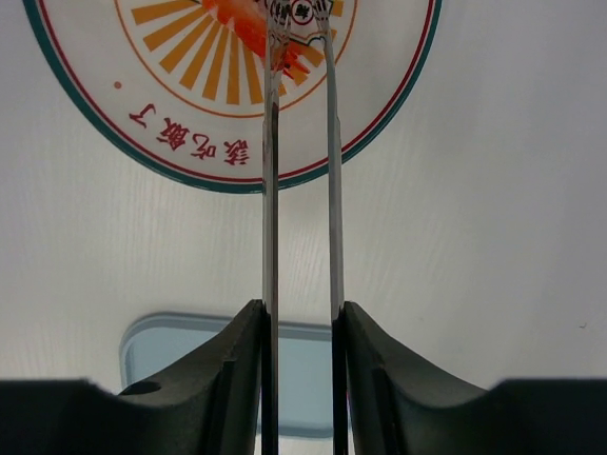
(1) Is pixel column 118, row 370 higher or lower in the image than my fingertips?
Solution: lower
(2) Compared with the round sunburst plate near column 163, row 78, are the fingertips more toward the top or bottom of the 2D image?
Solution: bottom
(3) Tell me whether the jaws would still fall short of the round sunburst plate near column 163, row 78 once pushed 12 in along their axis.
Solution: no
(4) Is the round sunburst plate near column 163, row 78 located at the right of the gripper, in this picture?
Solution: no
